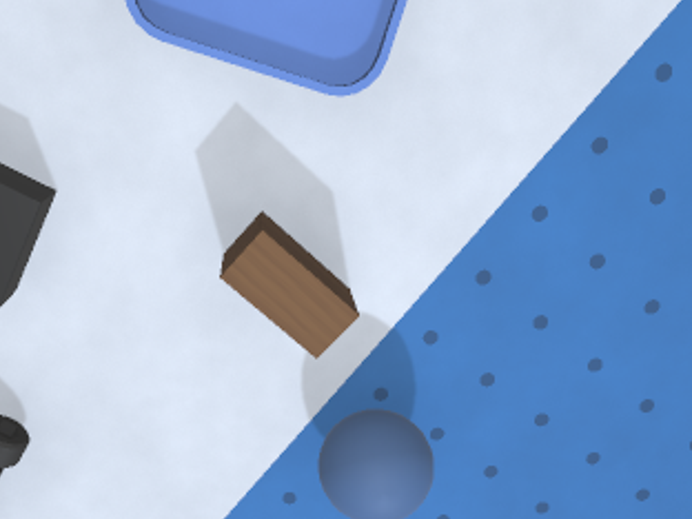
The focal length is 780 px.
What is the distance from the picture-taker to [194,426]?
45.8 cm

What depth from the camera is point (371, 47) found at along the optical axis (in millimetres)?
411

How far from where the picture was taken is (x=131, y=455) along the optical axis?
0.459 m

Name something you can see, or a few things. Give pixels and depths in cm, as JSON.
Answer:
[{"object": "ball", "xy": [375, 466], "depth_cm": 41.1}, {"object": "block", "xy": [289, 285], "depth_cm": 39.3}]

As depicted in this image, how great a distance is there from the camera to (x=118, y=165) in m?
0.414

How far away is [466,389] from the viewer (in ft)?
1.554

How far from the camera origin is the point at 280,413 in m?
0.462

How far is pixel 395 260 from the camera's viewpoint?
445 millimetres
